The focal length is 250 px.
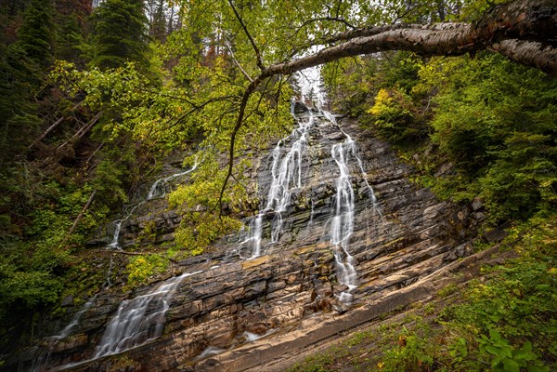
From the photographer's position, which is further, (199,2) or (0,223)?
(0,223)

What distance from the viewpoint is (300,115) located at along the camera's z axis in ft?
74.2

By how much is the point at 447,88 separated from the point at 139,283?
51.7 feet

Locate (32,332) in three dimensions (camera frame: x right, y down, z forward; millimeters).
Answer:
(-8524, 5076, 8812)

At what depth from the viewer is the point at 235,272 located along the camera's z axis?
32.0 feet

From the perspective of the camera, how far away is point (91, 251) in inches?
485

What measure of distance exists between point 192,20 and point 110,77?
1536 millimetres

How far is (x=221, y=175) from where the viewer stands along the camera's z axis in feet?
17.9

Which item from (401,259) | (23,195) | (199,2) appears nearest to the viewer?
(199,2)

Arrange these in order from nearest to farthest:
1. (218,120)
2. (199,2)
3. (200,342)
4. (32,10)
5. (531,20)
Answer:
(531,20) < (199,2) < (218,120) < (200,342) < (32,10)

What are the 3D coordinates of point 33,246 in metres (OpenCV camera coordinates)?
(-10.64, 2.64, 11.04)

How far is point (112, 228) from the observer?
1371 cm

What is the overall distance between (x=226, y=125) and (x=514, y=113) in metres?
8.03

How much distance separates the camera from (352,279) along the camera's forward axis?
29.7 ft

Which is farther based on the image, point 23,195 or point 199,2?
point 23,195

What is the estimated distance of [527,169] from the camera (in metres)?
6.70

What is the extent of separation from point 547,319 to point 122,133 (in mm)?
19574

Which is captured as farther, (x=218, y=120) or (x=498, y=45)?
(x=218, y=120)

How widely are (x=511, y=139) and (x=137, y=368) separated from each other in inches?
476

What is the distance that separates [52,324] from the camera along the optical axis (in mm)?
9016

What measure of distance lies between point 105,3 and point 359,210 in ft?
63.3

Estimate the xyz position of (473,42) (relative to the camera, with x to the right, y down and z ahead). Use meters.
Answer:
(1.39, -1.02, 1.80)

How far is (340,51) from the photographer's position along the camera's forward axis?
2.94 meters
